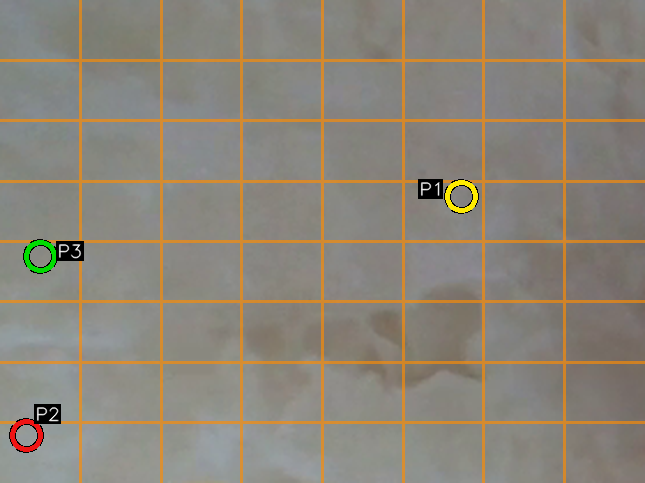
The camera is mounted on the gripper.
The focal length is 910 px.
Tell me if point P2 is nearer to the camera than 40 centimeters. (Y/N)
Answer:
Y
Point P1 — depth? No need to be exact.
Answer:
Depth: 25 centimeters.
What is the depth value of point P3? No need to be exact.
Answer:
Roughly 18 centimeters from the viewpoint.
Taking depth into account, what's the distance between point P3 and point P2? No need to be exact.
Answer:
It comes to 4 centimeters.
